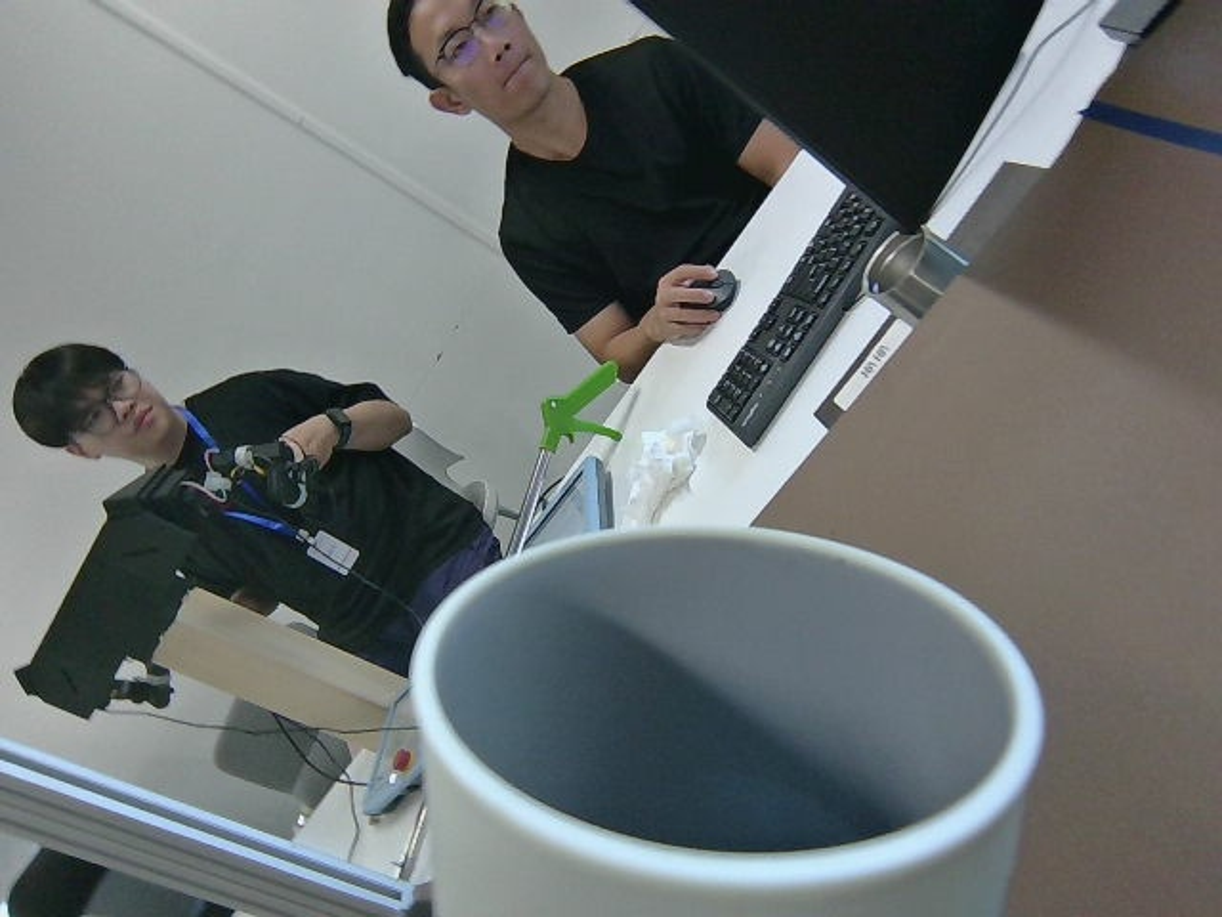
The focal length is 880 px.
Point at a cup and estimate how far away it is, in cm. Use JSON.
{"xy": [680, 721], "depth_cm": 16.0}
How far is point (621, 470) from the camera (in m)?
1.172
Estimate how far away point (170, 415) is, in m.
1.604
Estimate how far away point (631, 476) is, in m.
1.133
